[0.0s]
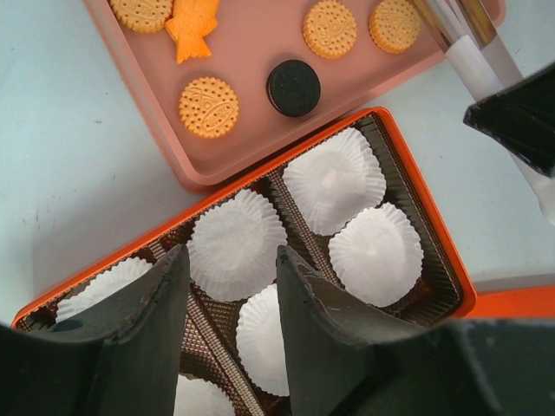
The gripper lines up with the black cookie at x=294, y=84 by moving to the right.
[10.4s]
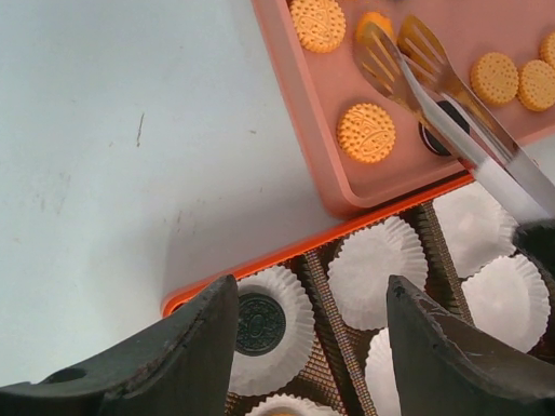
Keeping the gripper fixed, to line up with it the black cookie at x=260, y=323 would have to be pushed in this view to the right.
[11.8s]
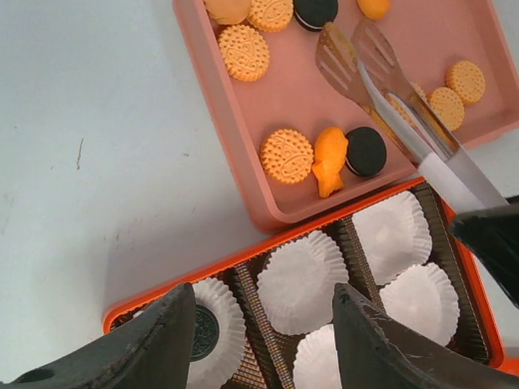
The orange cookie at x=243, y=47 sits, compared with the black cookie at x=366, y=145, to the left in the photo.
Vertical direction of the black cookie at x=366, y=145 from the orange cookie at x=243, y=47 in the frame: down
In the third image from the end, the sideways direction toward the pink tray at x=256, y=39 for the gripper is right.
